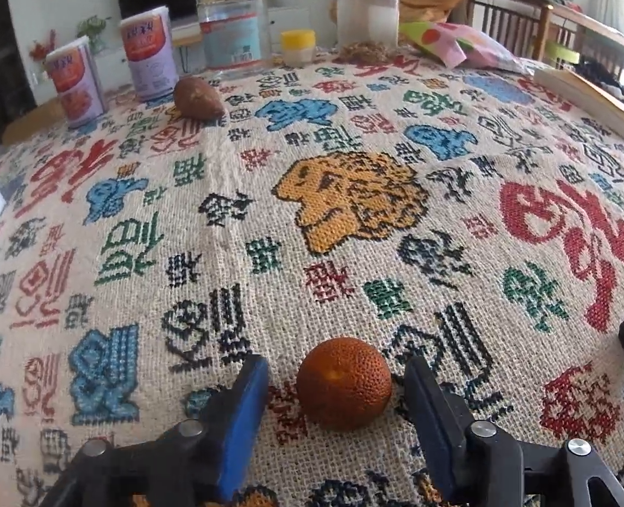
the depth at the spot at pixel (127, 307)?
approx. 15.4 cm

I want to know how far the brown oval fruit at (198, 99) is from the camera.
approx. 27.7 cm

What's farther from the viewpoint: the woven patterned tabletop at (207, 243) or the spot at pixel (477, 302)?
the woven patterned tabletop at (207, 243)

